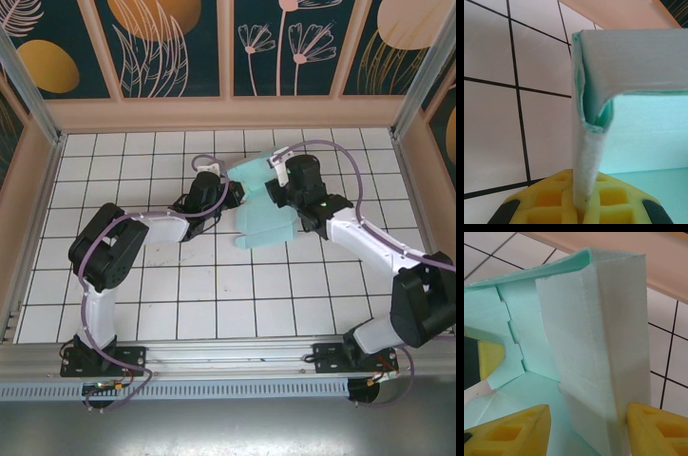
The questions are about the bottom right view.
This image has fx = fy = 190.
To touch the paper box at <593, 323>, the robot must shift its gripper 0.2 cm to the right, 4.6 cm up and 0.3 cm forward.
